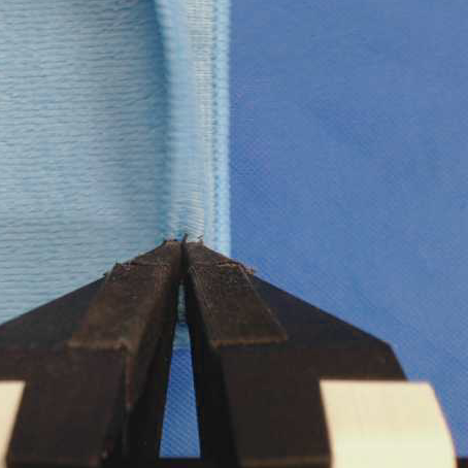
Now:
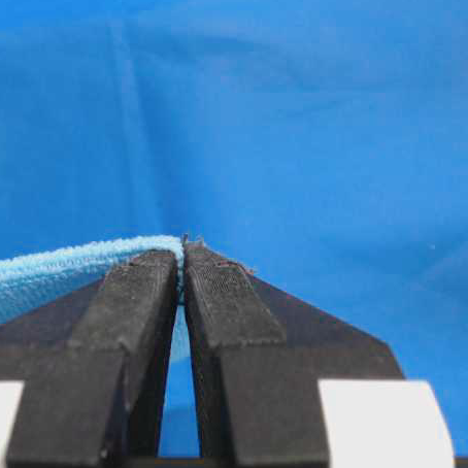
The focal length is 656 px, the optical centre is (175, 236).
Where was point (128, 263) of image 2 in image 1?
moved
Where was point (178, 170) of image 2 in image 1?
out of view
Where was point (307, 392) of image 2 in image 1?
on the gripper
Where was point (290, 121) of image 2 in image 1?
out of view
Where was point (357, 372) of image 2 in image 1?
on the gripper
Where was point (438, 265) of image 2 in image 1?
out of view
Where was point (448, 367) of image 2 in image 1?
out of view
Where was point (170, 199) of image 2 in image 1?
out of view
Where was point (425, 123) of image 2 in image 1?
out of view
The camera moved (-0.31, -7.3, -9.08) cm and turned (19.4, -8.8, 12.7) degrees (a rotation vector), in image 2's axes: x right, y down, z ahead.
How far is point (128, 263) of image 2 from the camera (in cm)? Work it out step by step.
Same point in image 1: it moved, so can't triangulate
Depth by eye ~ 13.9 cm
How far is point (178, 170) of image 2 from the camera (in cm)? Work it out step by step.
Same point in image 1: out of view, so can't triangulate
Depth by eye ~ 32.3 cm
